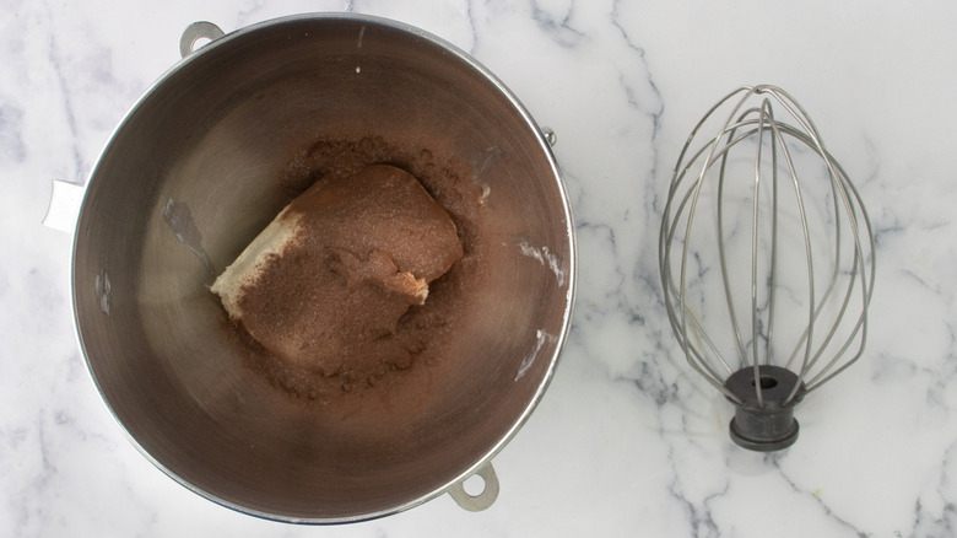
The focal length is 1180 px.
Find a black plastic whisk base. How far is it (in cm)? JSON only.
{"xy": [764, 408], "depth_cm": 55.6}
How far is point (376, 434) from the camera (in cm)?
56.7
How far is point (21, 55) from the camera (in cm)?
60.1
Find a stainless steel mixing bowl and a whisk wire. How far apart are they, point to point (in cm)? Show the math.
Stainless steel mixing bowl: pixel (234, 192), depth ≈ 57.7 cm
Whisk wire: pixel (767, 259), depth ≈ 60.3 cm
Gap in the image plane ≈ 26.9 cm
Depth gap = 60.3 - 57.7 = 2.6 cm
Straight-line distance = sqrt(gap in the image plane^2 + depth gap^2) = sqrt(26.9^2 + 2.6^2) = 27.0 cm
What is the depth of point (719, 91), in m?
0.595
